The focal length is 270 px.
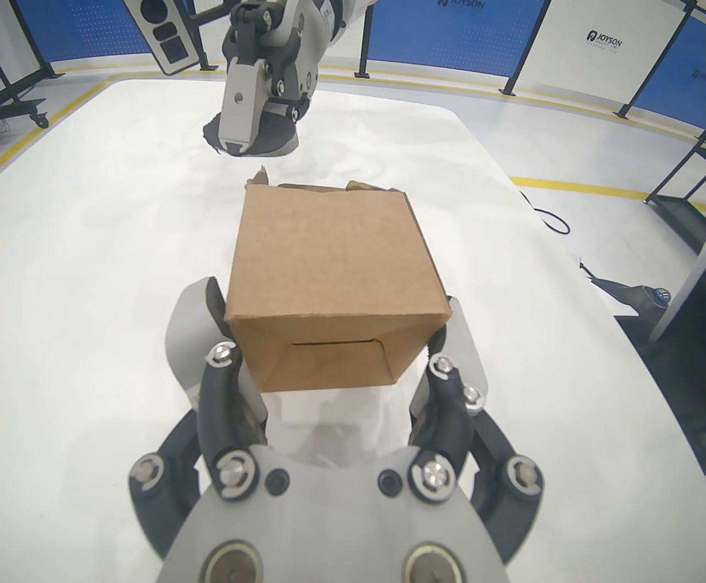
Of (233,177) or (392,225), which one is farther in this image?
(233,177)

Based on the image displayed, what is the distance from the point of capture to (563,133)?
2.181m

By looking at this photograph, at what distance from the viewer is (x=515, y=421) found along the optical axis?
15.8 cm

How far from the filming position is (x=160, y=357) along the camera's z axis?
147 mm

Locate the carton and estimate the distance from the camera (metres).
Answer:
[326, 260], 0.101 metres

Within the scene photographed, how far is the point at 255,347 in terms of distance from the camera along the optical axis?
99 mm

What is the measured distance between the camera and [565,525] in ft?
0.415

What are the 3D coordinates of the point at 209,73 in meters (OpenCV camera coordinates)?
(-1.280, -1.957, 2.209)

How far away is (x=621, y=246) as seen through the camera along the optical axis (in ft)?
4.383

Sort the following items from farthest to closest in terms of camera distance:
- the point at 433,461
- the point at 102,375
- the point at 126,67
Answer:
the point at 126,67
the point at 102,375
the point at 433,461

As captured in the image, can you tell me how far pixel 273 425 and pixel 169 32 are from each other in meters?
0.279

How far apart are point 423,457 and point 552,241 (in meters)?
0.310

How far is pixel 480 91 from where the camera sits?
260.7 cm

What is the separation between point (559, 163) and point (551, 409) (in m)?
2.300

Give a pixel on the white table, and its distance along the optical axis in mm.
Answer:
(98,220), 205 mm

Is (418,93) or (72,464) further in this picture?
(418,93)

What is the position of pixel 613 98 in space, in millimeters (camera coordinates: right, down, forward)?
(2799, -2070, 2692)

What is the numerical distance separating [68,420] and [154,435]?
4.8 cm

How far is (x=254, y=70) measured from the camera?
0.142 m
